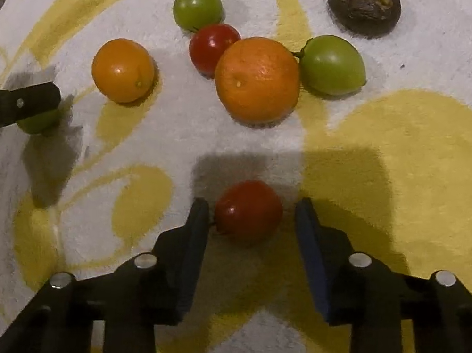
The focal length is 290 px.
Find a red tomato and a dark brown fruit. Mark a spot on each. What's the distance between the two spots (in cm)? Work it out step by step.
Red tomato: pixel (210, 41), depth ≈ 13.9 cm
Dark brown fruit: pixel (364, 1), depth ≈ 12.8 cm
Gap in the image plane ≈ 8.1 cm
Depth gap = 13.9 - 12.8 = 1.1 cm
Straight-line distance = √(gap in the image plane² + depth gap²) = √(8.1² + 1.1²) = 8.2 cm
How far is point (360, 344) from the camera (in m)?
0.048
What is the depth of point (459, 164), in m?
0.110
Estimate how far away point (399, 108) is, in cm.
12.7
